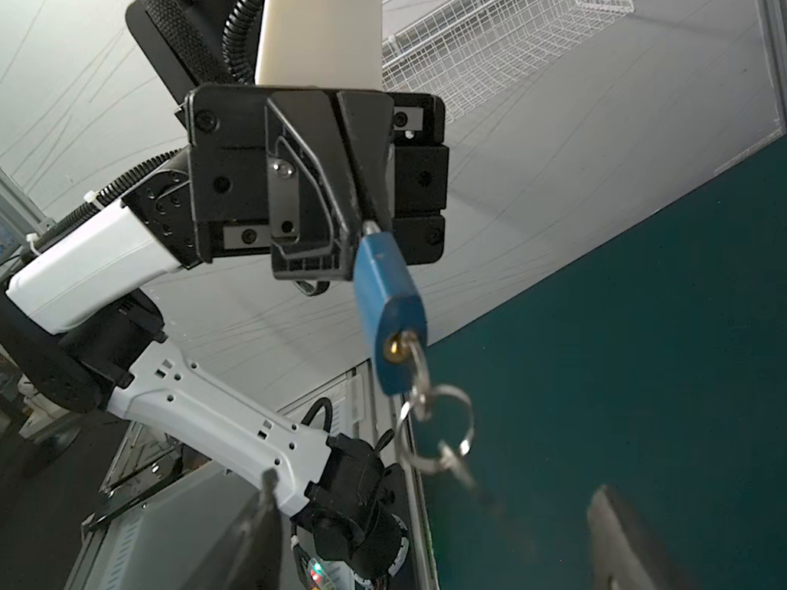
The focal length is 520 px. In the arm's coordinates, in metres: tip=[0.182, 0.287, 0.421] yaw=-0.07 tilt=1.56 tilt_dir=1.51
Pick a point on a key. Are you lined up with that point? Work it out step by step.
Key: pixel (418, 376)
Where the gripper would land if it went straight down: below the picture
Error right in the picture ≈ 0.001 m
Error up in the picture ≈ 0.024 m
Picture right, in the arm's axes = (cos(yaw), sin(yaw)) = (cos(-0.07), sin(-0.07)) = (0.998, -0.070)
Picture up, in the arm's axes = (-sin(yaw), cos(yaw)) = (0.070, 0.998)
Move = error right * picture right + error up * picture up = 0.001 * (0.998, -0.070) + 0.024 * (0.070, 0.998) = (0.003, 0.024) m
Goal = tip + move = (0.182, 0.287) + (0.003, 0.024) = (0.185, 0.311) m
Length of the move = sqrt(0.003^2 + 0.024^2) = 0.024 m
Lined up (within 0.02 m)? 0.024 >= 0.02, so no
